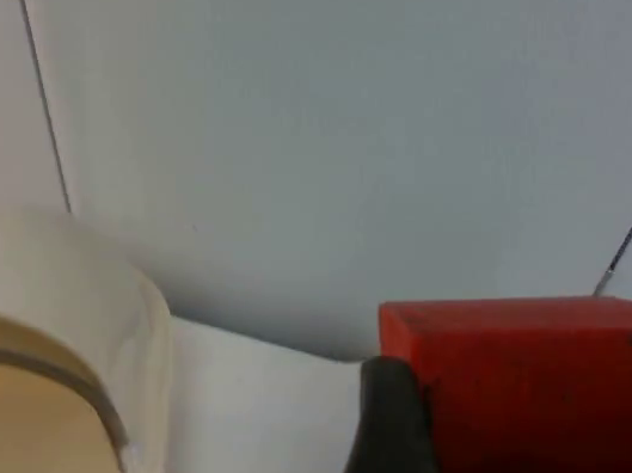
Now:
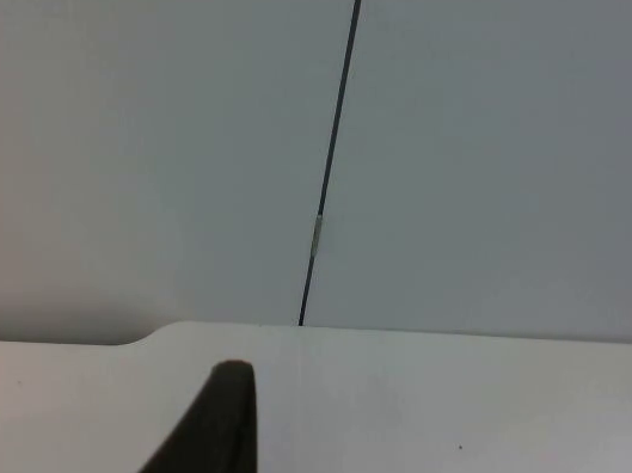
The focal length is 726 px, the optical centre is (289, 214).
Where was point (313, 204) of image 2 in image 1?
[609, 248]
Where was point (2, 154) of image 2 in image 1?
[275, 135]
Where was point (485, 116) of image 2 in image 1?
out of view
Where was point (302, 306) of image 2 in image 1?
hidden
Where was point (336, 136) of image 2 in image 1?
out of view
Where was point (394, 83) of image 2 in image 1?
out of view
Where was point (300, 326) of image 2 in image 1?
hidden
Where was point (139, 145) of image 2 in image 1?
[424, 147]
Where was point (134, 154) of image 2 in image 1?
[415, 157]
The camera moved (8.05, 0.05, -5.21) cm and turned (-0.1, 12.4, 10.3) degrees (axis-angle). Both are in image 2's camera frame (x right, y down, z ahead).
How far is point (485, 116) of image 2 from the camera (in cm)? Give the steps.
Match in image 1: out of view, so can't triangulate
Depth by eye ≈ 49.1 cm
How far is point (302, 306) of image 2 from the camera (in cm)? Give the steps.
Match in image 1: hidden, so can't triangulate
Depth by eye ≈ 64.6 cm
